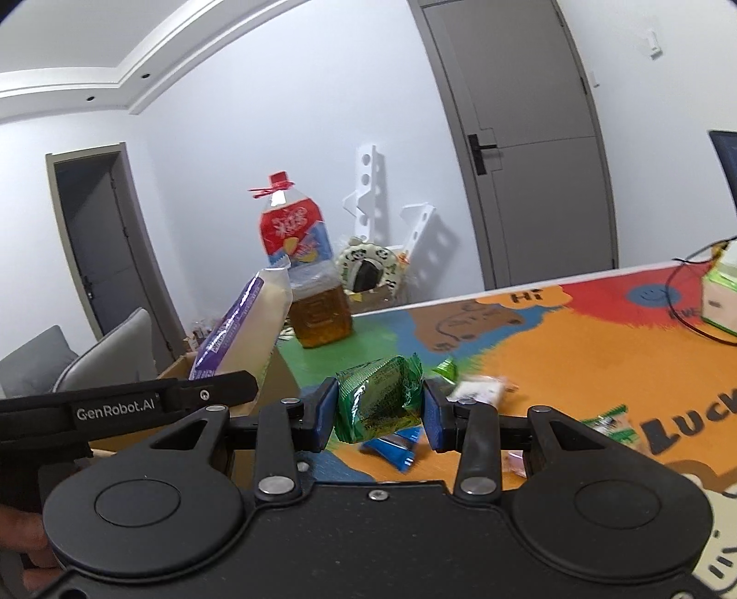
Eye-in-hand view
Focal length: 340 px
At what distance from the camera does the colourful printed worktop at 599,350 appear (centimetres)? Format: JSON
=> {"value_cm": 33.5}
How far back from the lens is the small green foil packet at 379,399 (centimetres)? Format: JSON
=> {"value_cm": 12.6}
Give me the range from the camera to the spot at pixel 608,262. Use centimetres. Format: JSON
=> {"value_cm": 169.8}
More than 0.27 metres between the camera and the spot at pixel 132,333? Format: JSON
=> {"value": true}
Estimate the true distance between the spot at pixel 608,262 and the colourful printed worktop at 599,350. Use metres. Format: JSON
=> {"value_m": 1.778}
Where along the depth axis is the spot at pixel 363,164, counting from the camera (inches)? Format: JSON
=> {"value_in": 71.7}
